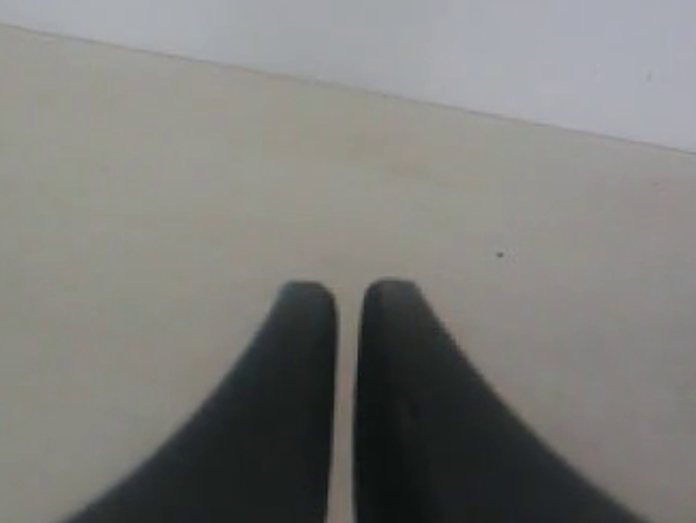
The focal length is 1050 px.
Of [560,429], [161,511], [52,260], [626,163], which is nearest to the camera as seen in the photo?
[161,511]

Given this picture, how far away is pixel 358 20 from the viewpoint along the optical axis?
686 millimetres

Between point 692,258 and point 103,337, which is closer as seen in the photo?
point 103,337

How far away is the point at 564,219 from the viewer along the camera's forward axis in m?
0.60

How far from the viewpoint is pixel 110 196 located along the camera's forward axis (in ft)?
1.86

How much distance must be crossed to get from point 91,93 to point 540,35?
0.29 meters

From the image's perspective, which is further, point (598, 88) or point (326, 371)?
point (598, 88)

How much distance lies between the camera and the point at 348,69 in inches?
27.89

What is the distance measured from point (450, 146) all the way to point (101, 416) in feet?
1.03

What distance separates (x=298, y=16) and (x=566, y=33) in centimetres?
17.7

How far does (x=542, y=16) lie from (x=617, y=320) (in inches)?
9.05

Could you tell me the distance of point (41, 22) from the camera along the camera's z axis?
0.74 m

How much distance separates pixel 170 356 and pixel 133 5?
1.114 feet

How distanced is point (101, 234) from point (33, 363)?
10.3 centimetres

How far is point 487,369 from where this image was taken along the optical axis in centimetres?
47.9

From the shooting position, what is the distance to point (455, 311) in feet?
1.69

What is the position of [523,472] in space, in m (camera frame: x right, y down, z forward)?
(0.013, 0.015, 0.079)

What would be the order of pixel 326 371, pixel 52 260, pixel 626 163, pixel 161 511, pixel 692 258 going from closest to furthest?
pixel 161 511 → pixel 326 371 → pixel 52 260 → pixel 692 258 → pixel 626 163

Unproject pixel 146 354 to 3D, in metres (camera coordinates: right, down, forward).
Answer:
(-0.086, 0.039, 0.461)

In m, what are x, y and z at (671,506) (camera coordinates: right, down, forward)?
(0.124, 0.092, 0.422)

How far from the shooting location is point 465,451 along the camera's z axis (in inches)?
3.25

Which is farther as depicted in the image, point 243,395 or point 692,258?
point 692,258

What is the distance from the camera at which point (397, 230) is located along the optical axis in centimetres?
57.0
